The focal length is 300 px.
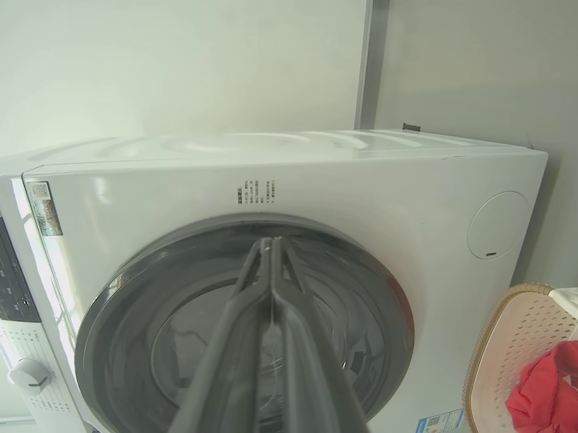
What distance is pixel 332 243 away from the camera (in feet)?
1.22

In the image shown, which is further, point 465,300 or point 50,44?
point 50,44

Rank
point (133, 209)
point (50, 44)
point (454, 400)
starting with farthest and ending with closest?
1. point (50, 44)
2. point (454, 400)
3. point (133, 209)

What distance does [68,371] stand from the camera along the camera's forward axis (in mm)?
440

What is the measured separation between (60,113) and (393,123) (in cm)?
89.5

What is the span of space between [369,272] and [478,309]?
23.1 cm

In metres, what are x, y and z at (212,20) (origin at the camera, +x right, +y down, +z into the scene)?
(-0.194, -0.497, 0.773)

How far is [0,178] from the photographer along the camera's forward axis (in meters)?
0.33

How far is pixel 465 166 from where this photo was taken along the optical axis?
1.305ft

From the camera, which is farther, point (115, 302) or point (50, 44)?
point (50, 44)

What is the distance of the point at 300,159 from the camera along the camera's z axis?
38.0 cm

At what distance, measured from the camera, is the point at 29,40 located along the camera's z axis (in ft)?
2.31

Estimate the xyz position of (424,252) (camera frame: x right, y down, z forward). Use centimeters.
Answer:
(19.6, 5.3, 42.6)

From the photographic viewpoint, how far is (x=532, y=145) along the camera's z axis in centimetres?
44.8

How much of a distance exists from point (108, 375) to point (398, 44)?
3.186 ft

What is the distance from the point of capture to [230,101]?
845 mm

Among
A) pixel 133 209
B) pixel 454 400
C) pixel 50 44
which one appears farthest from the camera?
pixel 50 44

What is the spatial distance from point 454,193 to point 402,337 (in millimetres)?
221

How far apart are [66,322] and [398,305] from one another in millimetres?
472

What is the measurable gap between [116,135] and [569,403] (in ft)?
3.46

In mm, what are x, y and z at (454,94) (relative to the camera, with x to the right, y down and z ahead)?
(336, -247, 615)

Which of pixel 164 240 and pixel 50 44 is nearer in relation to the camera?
pixel 164 240

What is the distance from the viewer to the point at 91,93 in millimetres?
769
